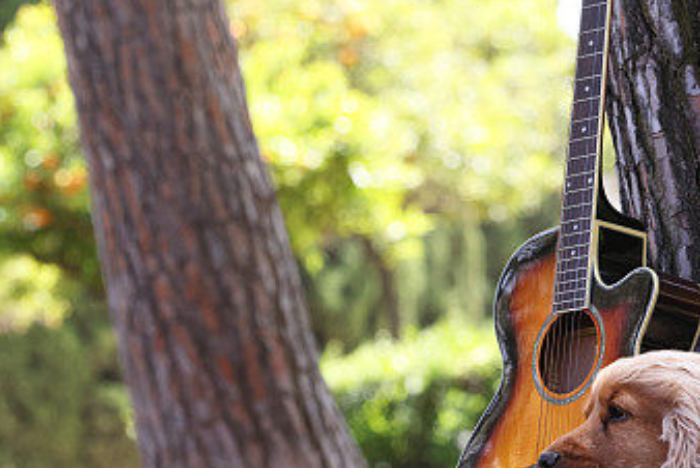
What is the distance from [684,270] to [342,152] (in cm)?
702

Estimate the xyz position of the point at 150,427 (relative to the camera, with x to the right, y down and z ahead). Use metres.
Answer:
(-0.78, 0.76, 6.01)

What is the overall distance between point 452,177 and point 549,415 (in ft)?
40.0

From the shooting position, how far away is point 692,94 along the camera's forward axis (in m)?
3.52

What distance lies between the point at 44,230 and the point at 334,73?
3237mm

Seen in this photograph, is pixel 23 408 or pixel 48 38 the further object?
pixel 23 408

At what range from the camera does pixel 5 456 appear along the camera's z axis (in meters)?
15.9

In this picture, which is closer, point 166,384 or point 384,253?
point 166,384

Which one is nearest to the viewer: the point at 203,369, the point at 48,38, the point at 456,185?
the point at 203,369

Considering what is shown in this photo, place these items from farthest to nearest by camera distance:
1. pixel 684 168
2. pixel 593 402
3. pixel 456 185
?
pixel 456 185 → pixel 684 168 → pixel 593 402

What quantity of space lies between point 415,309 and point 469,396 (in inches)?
320

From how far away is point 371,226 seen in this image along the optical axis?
11328mm

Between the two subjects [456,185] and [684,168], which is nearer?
[684,168]

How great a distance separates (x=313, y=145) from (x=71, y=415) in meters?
6.47

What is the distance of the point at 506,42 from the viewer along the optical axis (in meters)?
20.1

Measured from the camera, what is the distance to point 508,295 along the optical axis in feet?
11.9

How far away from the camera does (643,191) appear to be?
3.66 meters

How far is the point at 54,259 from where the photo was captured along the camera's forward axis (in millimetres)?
10747

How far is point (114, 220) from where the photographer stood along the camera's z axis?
6.02 metres

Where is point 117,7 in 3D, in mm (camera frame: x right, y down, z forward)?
(-924, -901, 6060)

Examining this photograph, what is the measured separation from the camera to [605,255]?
11.1ft

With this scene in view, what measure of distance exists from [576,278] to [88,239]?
297 inches

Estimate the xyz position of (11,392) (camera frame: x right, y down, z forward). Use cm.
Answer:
(-351, 164, 1594)
